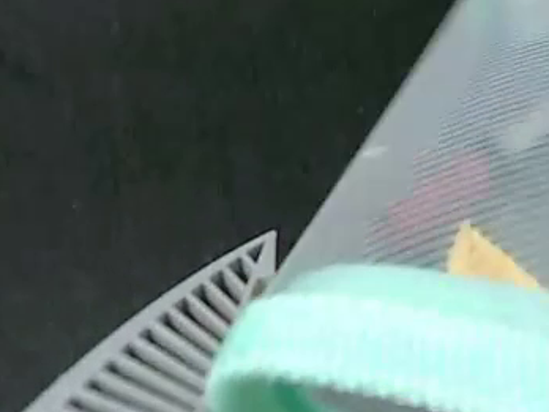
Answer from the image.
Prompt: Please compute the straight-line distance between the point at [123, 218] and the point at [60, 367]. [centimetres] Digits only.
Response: 6.5

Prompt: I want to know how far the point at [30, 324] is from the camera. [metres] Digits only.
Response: 0.297

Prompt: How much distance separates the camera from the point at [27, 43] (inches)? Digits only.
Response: 11.1

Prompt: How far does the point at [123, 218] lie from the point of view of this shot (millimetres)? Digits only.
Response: 283

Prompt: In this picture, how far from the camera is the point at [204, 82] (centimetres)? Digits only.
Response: 27.0

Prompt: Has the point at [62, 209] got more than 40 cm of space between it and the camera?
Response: No.

